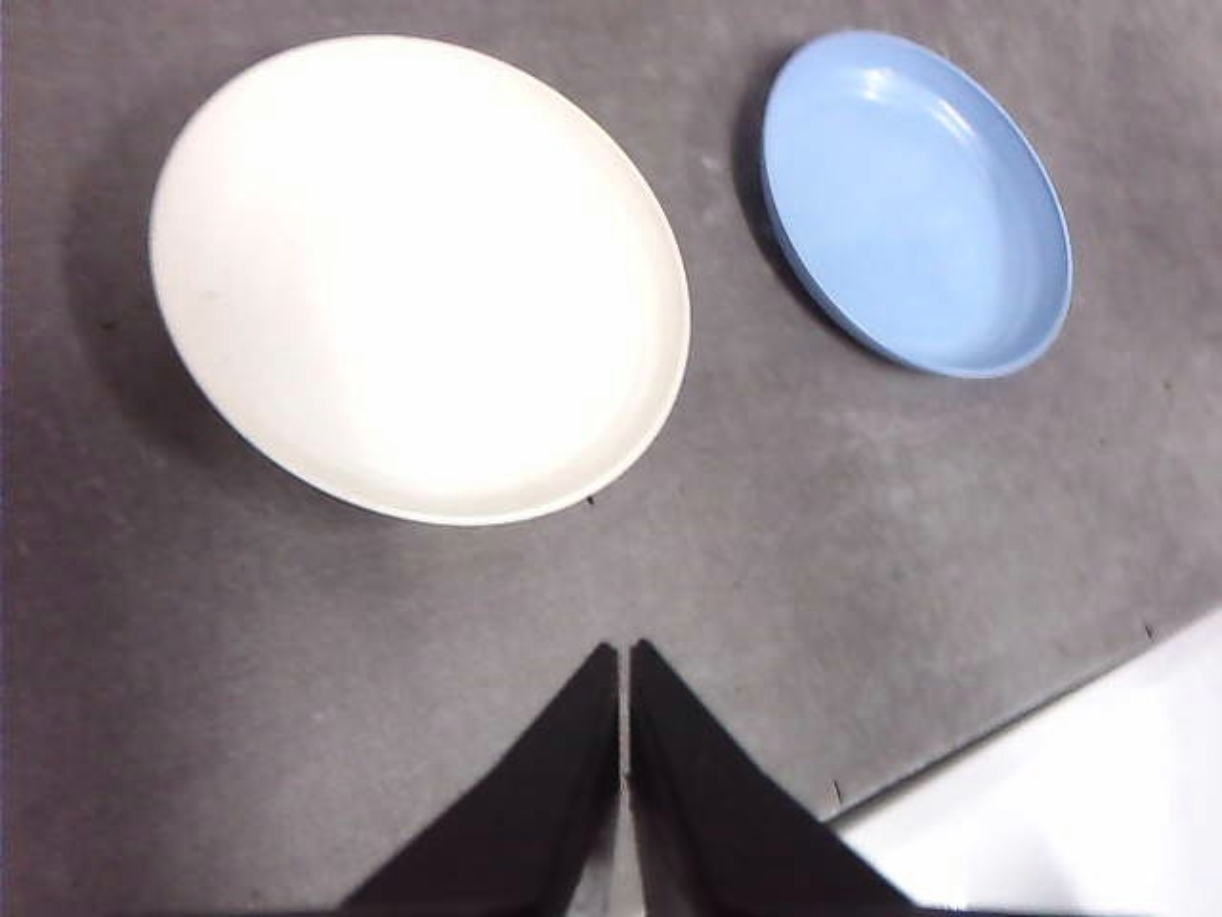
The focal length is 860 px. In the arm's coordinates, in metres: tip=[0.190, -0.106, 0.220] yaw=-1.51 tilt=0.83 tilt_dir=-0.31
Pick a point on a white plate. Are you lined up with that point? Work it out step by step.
White plate: at (422, 274)
Where the gripper would land, going straight down: (411, 762)
Offset right in the picture ≈ -0.015 m
Offset up in the picture ≈ 0.183 m
Picture right, in the arm's axes = (cos(yaw), sin(yaw)) = (cos(-1.51), sin(-1.51)) = (0.061, -0.998)
Picture up, in the arm's axes = (-sin(yaw), cos(yaw)) = (0.998, 0.061)
Move = offset right * picture right + offset up * picture up = -0.015 * (0.061, -0.998) + 0.183 * (0.998, 0.061) = (0.182, 0.026) m
Goal = tip + move = (0.190, -0.106) + (0.182, 0.026) = (0.372, -0.080) m
Length of the move = sqrt(0.182^2 + 0.026^2) = 0.184 m
Lined up (within 0.02 m)? 0.184 >= 0.02, so no
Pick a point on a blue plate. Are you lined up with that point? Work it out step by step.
Blue plate: at (917, 201)
Where the gripper would land, going straight down: (411, 762)
Offset right in the picture ≈ 0.249 m
Offset up in the picture ≈ 0.300 m
Picture right, in the arm's axes = (cos(yaw), sin(yaw)) = (cos(-1.51), sin(-1.51)) = (0.061, -0.998)
Picture up, in the arm's axes = (-sin(yaw), cos(yaw)) = (0.998, 0.061)
Move = offset right * picture right + offset up * picture up = 0.249 * (0.061, -0.998) + 0.300 * (0.998, 0.061) = (0.315, -0.230) m
Goal = tip + move = (0.190, -0.106) + (0.315, -0.230) = (0.505, -0.336) m
Length of the move = sqrt(0.315^2 + (-0.230)^2) = 0.390 m
Lined up (within 0.02 m)? 0.390 >= 0.02, so no
